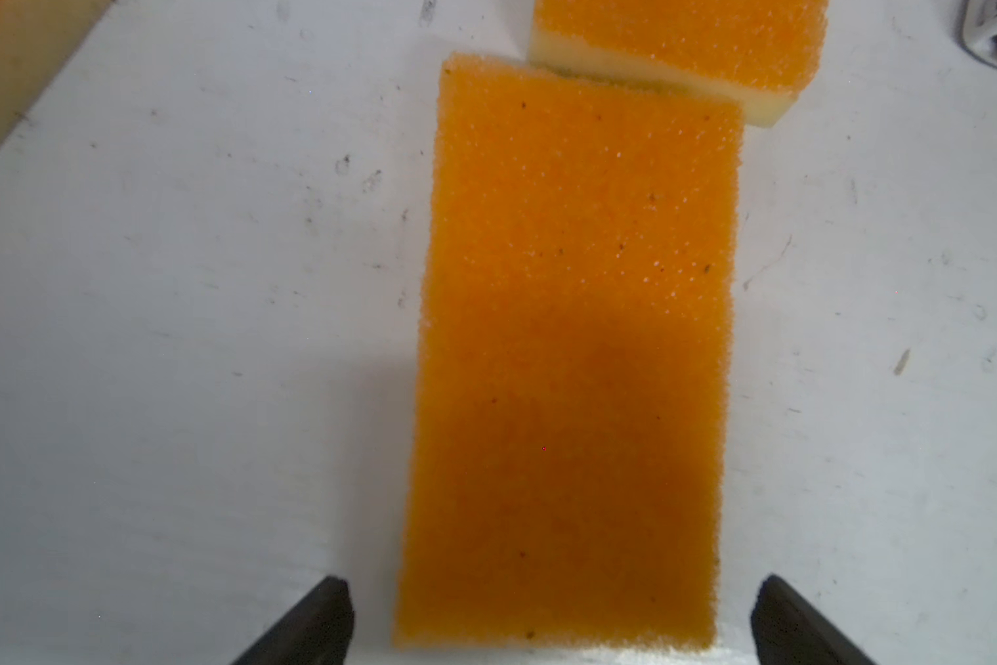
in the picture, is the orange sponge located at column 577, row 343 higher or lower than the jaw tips higher
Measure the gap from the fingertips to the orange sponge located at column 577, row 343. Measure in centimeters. 5.2 cm
